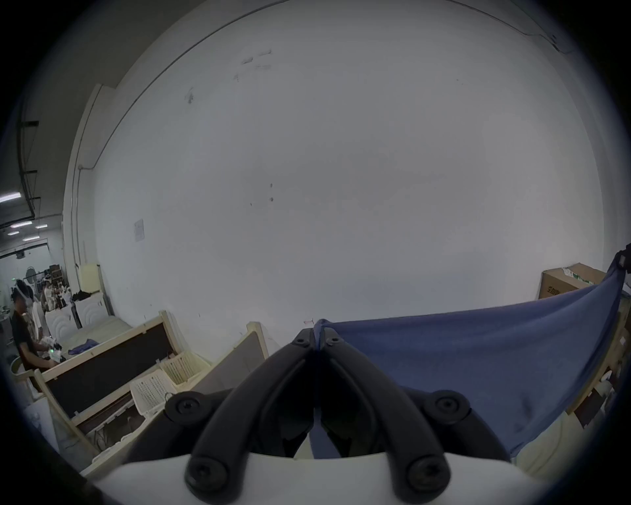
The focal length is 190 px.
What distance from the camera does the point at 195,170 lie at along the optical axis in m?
0.825

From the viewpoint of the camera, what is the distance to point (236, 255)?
83.2 centimetres

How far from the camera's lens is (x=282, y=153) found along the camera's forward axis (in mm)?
702

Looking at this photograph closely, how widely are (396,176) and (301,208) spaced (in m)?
0.387

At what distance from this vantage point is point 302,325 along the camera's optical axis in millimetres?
809

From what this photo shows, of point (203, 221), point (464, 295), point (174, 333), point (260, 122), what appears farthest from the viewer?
point (174, 333)

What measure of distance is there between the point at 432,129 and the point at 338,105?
0.395m

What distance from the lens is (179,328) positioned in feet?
3.521

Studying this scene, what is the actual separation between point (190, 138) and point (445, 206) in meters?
1.351

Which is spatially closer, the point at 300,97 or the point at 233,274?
the point at 300,97

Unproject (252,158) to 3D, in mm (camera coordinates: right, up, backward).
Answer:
(-284, 424, -737)

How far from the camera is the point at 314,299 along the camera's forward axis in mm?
772

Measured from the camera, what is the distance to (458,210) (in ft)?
1.885

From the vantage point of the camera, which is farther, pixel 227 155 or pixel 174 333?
pixel 174 333

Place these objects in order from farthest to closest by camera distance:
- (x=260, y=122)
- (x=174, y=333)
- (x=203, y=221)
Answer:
1. (x=174, y=333)
2. (x=203, y=221)
3. (x=260, y=122)

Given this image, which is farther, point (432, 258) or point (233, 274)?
point (233, 274)

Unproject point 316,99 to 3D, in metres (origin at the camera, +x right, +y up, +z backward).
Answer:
(0.003, 0.661, -0.624)

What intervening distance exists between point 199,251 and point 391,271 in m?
0.950

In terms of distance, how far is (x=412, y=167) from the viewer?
1.949 ft

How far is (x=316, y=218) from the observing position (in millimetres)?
715

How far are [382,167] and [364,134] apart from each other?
0.149m

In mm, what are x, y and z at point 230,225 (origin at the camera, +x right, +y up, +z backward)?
(-398, 133, -814)

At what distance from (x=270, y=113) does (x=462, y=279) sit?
109.9 centimetres
